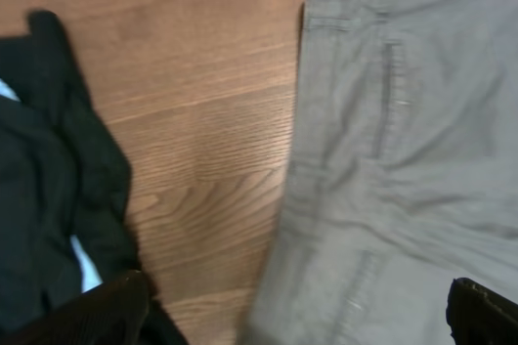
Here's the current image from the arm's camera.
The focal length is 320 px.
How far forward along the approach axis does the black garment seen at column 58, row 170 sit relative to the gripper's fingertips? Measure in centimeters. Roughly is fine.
21
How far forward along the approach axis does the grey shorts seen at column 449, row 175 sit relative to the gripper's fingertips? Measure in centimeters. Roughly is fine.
26
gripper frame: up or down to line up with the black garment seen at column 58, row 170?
down
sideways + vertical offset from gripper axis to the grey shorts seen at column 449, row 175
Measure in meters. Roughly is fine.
right: 0.18, then down: 0.09
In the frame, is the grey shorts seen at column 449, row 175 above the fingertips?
yes
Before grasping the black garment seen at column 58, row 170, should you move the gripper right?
no
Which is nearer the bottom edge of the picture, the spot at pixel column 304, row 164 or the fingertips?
the fingertips
